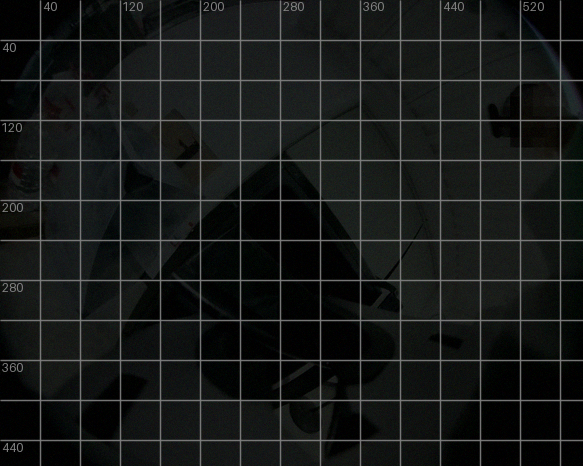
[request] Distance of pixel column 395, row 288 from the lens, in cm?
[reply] 25.1
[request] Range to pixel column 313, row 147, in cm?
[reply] 103.5
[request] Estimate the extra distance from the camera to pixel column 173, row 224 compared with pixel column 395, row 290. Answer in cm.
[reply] 35.0
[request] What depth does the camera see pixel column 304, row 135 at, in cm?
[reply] 100.4
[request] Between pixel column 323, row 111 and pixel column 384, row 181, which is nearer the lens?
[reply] pixel column 323, row 111
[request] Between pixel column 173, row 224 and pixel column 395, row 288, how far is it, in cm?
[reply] 94.7
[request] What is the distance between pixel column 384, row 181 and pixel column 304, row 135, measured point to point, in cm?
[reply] 92.9
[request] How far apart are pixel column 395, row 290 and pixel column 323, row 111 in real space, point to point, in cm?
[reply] 118.1
